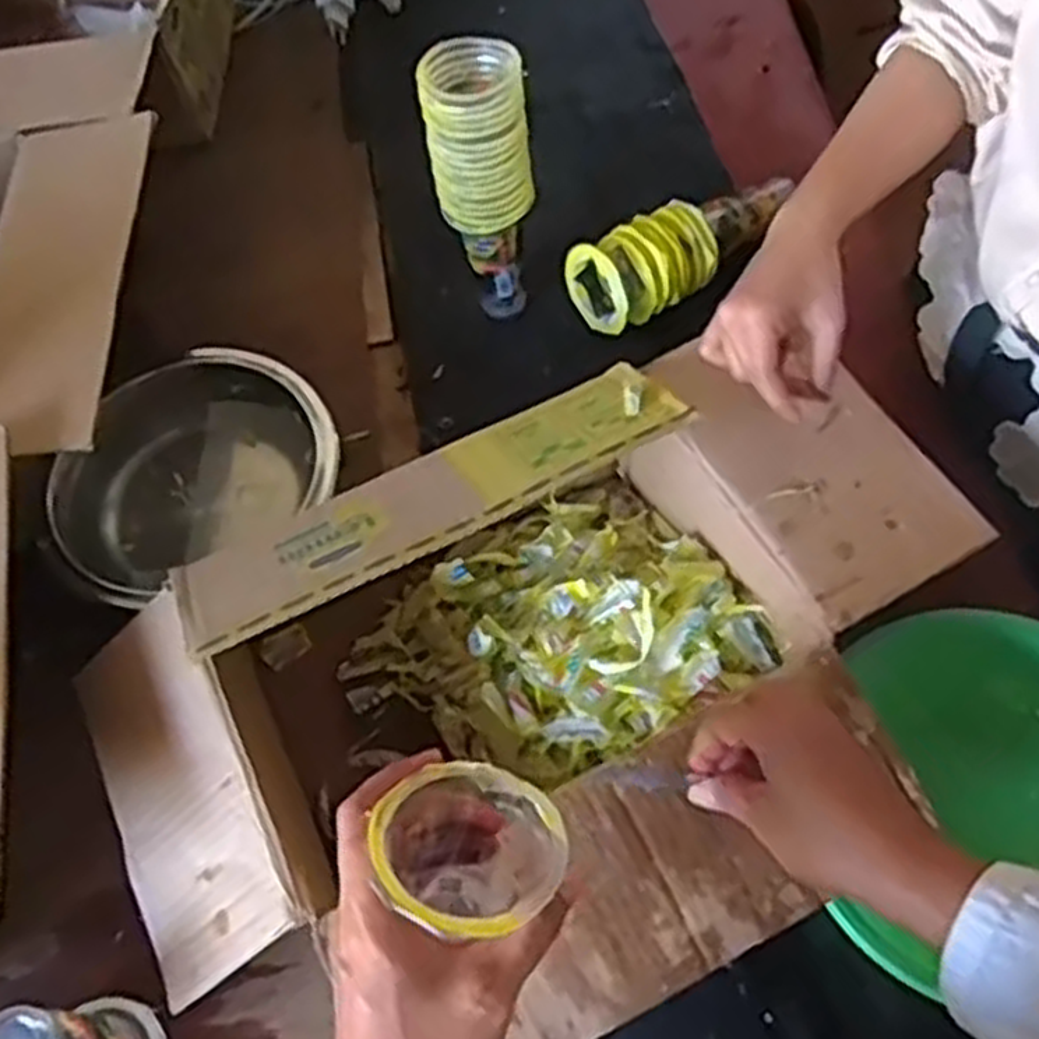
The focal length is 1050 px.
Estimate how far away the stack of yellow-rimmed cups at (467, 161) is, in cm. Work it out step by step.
Edge pixels: (466, 36), (493, 319)
Actual size ≈ 22.3 cm
Apparent size = √((493 − 466)² + (319 − 36)²) = 284 px
Depth = focal length × actual size ÷ apparent size = 1050 × 22.3 ÷ 284 = 82.4 cm
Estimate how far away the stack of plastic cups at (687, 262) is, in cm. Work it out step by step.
Edge pixels: (567, 293), (795, 185)
Actual size ≈ 21.4 cm
Apparent size = √((795 − 567)² + (293 − 185)²) = 252 px
Depth = focal length × actual size ÷ apparent size = 1050 × 21.4 ÷ 252 = 89.2 cm
